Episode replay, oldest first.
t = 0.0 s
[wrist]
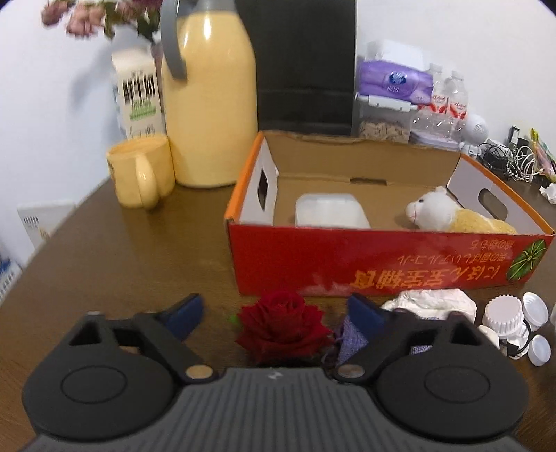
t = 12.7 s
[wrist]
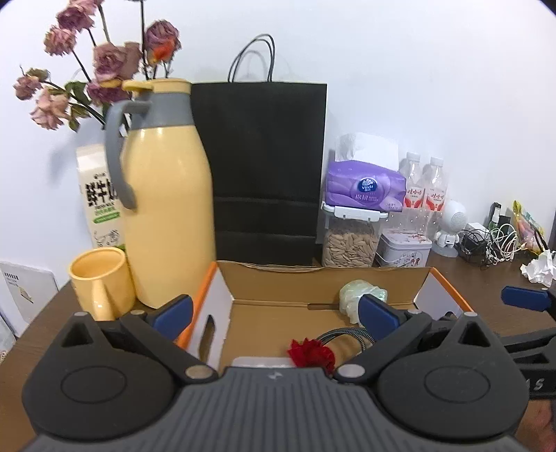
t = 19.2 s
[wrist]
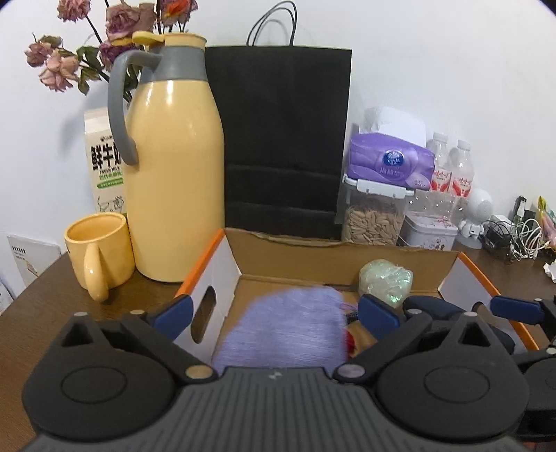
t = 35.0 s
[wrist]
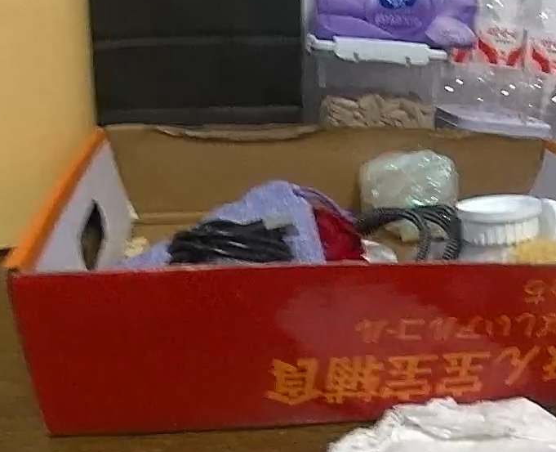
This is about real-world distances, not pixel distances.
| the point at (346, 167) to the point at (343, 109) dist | 4.6 inches |
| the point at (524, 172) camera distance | 17.6 inches |
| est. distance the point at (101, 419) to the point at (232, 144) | 9.4 inches |
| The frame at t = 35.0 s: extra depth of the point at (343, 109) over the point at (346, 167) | 3.9 inches |
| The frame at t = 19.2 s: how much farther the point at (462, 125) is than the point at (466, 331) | 14.3 inches |
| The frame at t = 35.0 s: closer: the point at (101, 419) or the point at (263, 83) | the point at (101, 419) |
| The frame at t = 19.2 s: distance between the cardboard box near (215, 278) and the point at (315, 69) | 12.7 inches |
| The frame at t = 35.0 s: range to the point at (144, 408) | 8.4 inches |
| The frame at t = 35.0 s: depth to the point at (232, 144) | 16.3 inches |
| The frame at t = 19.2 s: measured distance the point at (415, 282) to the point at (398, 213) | 4.7 inches |
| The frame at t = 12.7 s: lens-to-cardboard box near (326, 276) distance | 14.0 inches |
